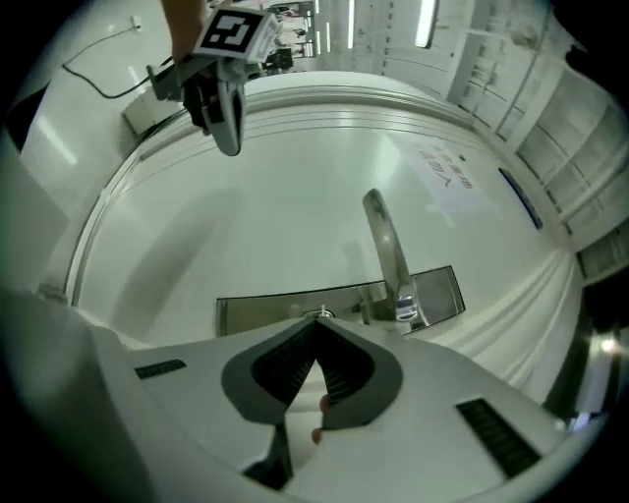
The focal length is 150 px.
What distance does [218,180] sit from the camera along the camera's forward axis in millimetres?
279

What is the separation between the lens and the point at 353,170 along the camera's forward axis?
273 mm

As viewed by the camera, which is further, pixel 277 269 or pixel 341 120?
pixel 341 120

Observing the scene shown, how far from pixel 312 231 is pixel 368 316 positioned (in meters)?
0.136

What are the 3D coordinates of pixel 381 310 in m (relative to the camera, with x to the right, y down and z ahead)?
(0.076, 0.074, 0.158)

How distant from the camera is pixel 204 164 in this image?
31.5cm

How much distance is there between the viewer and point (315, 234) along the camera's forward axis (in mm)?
213

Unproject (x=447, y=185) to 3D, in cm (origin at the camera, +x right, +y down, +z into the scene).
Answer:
(30.1, -14.3, 26.1)

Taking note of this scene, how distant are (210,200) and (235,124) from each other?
15.9 centimetres

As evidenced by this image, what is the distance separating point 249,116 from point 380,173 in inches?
22.87

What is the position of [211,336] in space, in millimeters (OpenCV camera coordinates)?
(-137, 116, 153)

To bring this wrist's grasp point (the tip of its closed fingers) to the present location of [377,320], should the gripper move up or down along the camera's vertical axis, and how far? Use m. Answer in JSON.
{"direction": "down", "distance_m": 0.031}

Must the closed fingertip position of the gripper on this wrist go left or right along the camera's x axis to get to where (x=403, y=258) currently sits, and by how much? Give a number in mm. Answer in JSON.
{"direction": "right", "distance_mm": 83}

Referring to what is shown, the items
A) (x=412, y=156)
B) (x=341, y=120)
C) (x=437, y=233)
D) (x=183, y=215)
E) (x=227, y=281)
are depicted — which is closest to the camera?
(x=227, y=281)

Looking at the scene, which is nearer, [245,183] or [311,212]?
[311,212]

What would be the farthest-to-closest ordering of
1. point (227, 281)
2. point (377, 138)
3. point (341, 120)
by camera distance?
1. point (341, 120)
2. point (377, 138)
3. point (227, 281)

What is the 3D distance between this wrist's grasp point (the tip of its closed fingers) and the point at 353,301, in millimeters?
78

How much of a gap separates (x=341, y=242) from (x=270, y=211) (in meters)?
0.124

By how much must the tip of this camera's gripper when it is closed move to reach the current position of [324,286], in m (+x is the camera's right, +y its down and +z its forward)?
(0.017, -0.005, 0.075)

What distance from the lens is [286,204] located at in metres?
0.238

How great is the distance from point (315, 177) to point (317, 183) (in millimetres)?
18

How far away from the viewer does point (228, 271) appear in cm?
19.1

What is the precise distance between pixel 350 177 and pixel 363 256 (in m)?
0.161

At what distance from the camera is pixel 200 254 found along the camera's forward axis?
0.203m

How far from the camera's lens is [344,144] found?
0.317 m

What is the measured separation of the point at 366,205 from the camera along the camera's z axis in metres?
0.158

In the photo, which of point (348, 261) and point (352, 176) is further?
point (352, 176)
